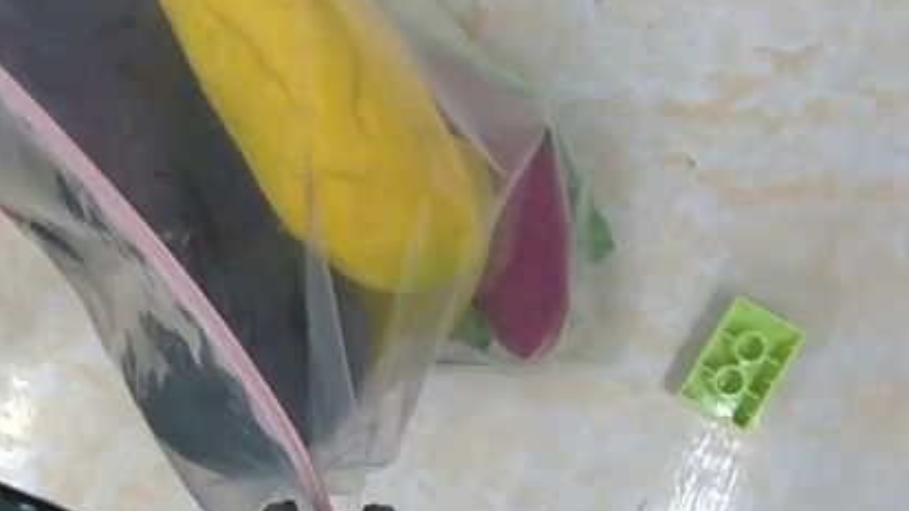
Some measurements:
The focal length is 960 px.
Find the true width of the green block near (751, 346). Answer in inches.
1.2 in.
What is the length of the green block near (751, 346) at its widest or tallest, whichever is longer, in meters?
0.049 m.
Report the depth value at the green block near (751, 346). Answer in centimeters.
39.6 cm.
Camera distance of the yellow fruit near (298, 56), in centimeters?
21.6 cm.
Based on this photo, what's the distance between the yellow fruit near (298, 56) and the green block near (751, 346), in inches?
10.2 in.
